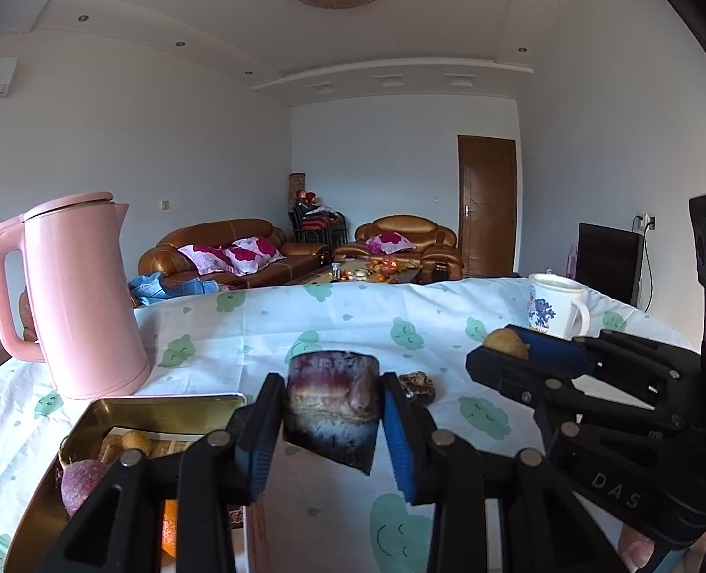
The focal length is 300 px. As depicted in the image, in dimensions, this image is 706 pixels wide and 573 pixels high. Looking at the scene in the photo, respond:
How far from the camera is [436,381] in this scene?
31.2cm

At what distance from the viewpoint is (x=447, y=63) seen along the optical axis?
110.06 inches

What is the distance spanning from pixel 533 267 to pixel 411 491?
13.508ft

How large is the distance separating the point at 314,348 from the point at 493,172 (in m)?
4.412

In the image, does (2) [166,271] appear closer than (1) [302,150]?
Yes

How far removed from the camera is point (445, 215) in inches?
163.50

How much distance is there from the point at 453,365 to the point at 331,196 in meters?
4.483

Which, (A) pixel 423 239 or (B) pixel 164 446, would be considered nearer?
(B) pixel 164 446

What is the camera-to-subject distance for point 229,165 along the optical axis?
10.676 feet

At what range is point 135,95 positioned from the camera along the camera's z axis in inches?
71.36

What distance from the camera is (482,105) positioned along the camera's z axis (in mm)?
3608

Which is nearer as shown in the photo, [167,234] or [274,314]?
[274,314]

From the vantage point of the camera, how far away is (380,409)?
0.101 metres

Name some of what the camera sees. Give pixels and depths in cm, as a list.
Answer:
- dark wrapped snack [332, 404]: 9.4 cm
- pink kettle [79, 298]: 20.7 cm
- tin [93, 414]: 16.5 cm

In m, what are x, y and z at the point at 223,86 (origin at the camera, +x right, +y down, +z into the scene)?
(-1.540, -2.532, 2.887)

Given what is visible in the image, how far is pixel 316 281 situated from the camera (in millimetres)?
2104

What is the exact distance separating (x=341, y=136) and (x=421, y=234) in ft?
6.634

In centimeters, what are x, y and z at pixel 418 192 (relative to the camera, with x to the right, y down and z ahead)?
(96.3, -136.9, 418.2)
